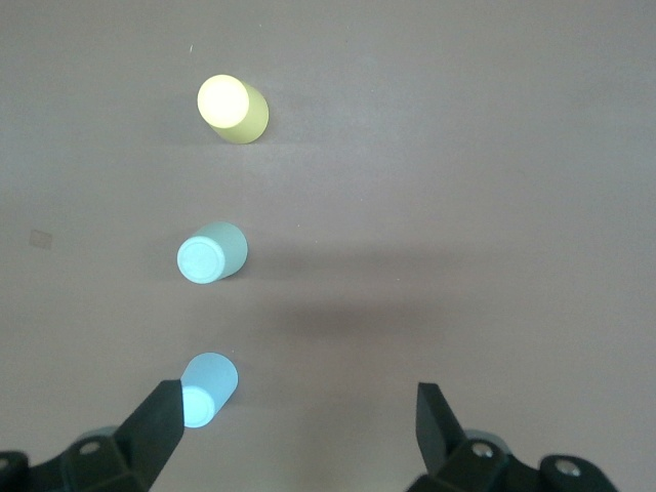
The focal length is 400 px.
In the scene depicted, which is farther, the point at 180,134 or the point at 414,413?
the point at 414,413

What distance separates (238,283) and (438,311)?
0.280 meters

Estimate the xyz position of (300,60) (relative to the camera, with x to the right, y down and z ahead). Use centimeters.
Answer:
(-3.8, -23.6, 50.0)

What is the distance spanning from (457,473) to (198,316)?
509mm

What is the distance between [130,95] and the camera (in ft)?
1.666

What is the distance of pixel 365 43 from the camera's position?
0.496m

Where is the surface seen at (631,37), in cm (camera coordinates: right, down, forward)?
(37.7, -26.3, 49.3)

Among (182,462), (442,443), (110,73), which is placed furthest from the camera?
(182,462)

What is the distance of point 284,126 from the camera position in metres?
0.514

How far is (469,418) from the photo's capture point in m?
0.577

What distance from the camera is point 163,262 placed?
54.3 centimetres

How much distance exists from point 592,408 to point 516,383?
0.122 meters

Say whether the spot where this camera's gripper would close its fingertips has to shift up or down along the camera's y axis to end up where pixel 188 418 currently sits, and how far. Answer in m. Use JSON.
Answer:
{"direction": "down", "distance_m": 0.152}

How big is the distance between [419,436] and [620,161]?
54.2 centimetres

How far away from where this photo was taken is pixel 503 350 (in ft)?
1.836

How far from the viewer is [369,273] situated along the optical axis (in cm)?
54.4

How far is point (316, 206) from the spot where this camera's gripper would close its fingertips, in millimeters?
384

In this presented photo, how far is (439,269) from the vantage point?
54.2cm

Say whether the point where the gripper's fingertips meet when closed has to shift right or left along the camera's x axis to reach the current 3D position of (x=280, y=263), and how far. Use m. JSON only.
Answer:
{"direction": "left", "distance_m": 0.058}

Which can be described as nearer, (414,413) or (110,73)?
(110,73)

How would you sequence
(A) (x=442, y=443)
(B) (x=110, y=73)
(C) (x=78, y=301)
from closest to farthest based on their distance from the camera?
(A) (x=442, y=443), (B) (x=110, y=73), (C) (x=78, y=301)

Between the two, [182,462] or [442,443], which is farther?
[182,462]

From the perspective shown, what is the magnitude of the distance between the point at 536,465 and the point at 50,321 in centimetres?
72.2

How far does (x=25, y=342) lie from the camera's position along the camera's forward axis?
0.562 metres

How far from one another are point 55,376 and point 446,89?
67.5cm

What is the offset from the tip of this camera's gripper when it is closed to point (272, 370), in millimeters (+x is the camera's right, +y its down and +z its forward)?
(-73, 116, 404)

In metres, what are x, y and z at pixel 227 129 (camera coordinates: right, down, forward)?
(-0.116, -0.132, 0.444)
